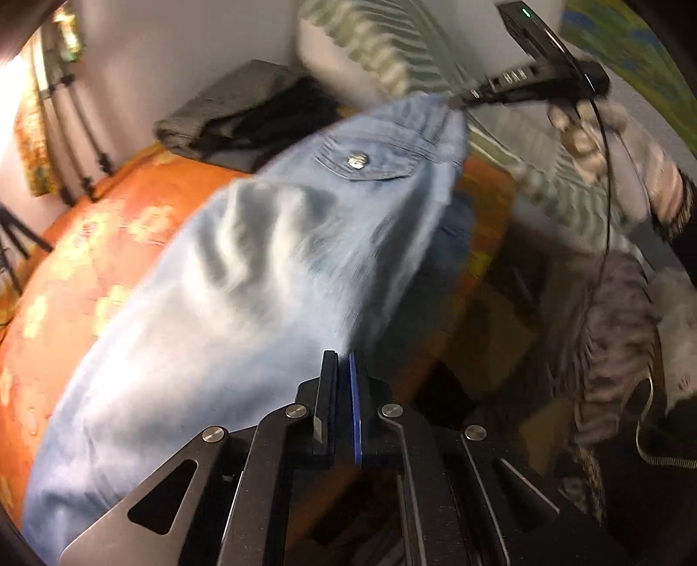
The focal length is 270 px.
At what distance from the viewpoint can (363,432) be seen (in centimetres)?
6.3

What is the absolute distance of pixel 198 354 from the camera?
0.509 ft

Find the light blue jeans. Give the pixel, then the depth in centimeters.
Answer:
[243,269], 18.4 centimeters

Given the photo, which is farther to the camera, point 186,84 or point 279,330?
point 186,84

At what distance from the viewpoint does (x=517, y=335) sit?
613 millimetres

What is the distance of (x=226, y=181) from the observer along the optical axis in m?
0.323

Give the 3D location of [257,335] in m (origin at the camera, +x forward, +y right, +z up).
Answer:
(0.159, -0.054, -0.030)

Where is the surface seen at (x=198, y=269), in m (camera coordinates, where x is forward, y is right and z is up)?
(0.191, -0.117, 0.014)

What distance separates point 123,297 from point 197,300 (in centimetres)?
13.1

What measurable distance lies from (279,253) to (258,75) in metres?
0.405

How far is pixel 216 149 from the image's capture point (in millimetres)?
338

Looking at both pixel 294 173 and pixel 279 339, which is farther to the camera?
pixel 294 173

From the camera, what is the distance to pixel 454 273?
25.2cm

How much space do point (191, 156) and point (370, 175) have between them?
1.115ft

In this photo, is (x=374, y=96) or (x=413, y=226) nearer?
(x=413, y=226)

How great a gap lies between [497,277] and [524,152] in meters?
0.428

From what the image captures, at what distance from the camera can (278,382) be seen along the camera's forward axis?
14.1 cm

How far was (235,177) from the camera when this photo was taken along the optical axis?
0.330 m
